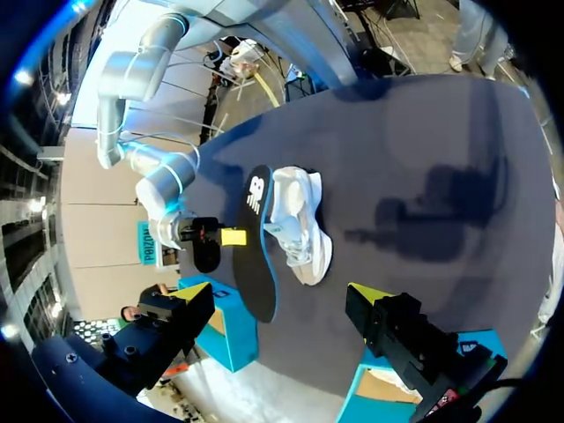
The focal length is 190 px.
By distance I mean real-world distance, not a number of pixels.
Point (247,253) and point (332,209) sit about 24.8 cm from each other.
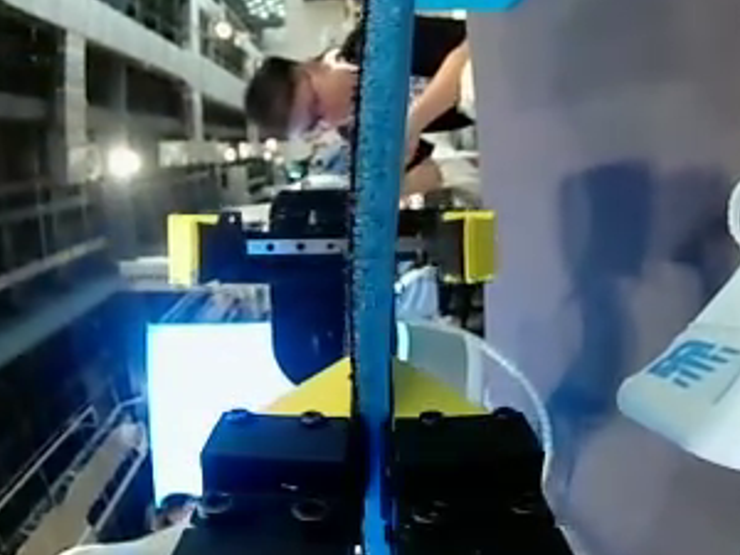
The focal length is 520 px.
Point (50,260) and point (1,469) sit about 300.9 cm from each other.
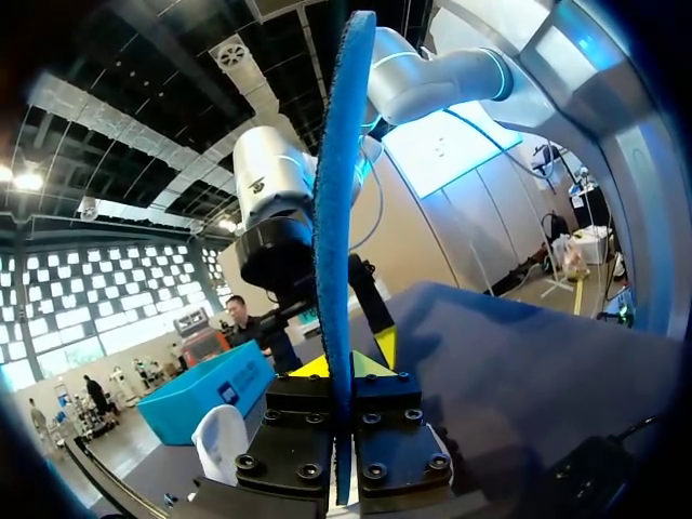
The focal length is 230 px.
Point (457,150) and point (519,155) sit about 127.4 cm from each other.
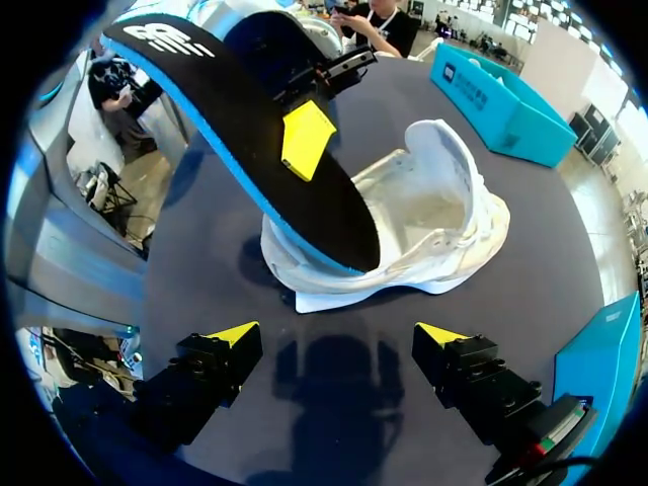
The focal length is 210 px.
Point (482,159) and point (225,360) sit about 45.8 cm from each other.
